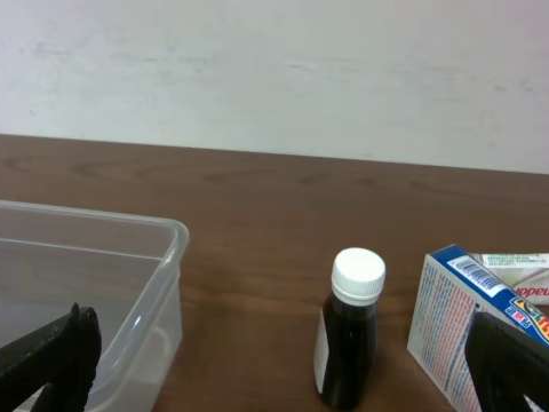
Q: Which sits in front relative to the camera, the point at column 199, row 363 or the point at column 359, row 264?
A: the point at column 359, row 264
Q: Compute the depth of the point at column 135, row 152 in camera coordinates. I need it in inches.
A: 23.4 in
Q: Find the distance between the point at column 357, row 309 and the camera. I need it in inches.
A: 8.1 in
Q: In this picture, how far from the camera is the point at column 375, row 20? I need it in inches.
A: 19.7 in
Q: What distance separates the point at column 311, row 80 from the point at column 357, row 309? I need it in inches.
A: 16.6 in
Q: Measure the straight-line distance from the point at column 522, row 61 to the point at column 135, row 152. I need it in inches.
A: 23.1 in
